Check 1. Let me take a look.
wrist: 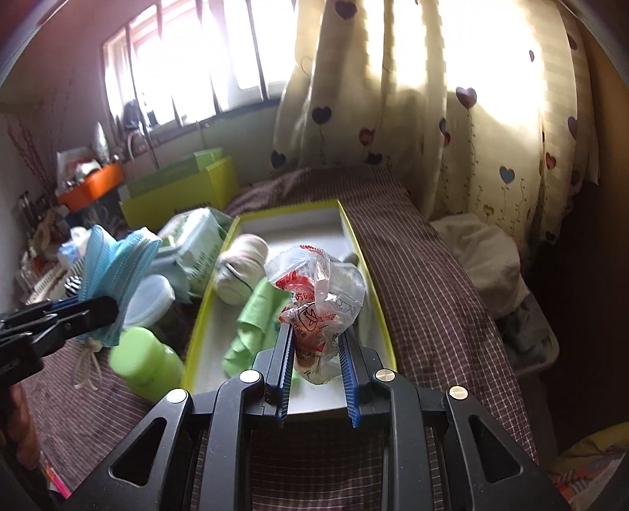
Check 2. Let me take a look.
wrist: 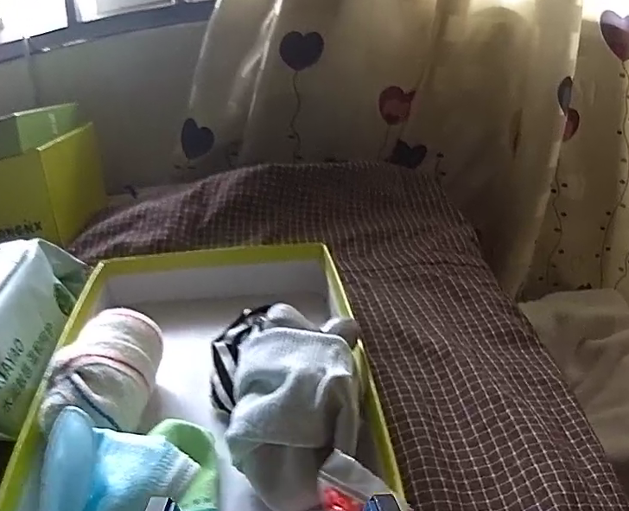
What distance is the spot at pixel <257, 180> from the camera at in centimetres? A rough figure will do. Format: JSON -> {"value_cm": 46}
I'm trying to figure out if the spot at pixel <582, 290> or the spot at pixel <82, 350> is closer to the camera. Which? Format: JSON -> {"value": "spot at pixel <82, 350>"}
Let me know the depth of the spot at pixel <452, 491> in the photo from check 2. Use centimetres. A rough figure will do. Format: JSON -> {"value_cm": 21}
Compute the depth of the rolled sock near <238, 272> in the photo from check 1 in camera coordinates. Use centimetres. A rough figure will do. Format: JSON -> {"value_cm": 23}
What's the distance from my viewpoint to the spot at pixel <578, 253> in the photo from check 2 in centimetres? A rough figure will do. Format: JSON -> {"value_cm": 68}
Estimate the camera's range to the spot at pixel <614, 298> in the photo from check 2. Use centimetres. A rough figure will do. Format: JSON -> {"value_cm": 60}
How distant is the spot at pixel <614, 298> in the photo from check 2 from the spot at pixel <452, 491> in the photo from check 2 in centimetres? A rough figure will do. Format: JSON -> {"value_cm": 51}
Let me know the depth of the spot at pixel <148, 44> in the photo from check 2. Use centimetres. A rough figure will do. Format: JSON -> {"value_cm": 60}
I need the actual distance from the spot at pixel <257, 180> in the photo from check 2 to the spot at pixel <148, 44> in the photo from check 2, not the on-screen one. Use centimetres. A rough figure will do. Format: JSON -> {"value_cm": 29}
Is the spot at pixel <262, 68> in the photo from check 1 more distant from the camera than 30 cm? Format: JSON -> {"value": true}
